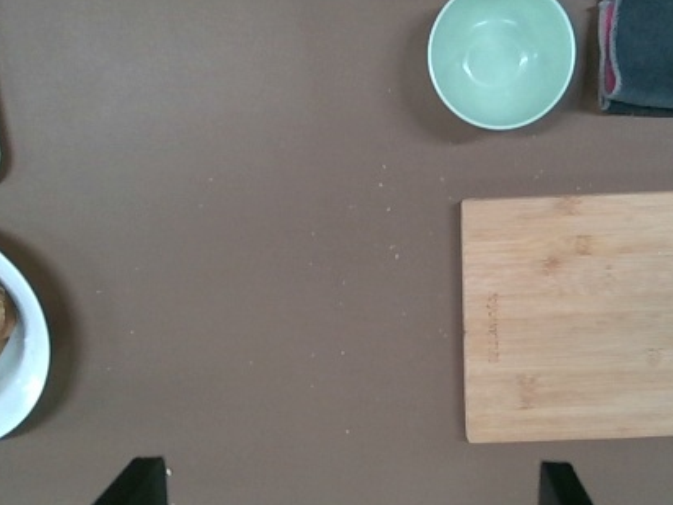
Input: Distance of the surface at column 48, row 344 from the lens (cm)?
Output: ~61.8 centimetres.
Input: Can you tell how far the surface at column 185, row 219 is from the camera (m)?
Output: ~0.611 metres.
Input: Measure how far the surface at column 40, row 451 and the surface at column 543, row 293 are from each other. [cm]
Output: ~53.1 centimetres.
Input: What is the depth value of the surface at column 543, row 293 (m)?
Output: ~0.572 metres.
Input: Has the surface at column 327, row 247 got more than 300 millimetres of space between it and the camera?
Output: Yes.
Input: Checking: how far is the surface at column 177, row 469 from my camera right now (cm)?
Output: ~66.5 centimetres.
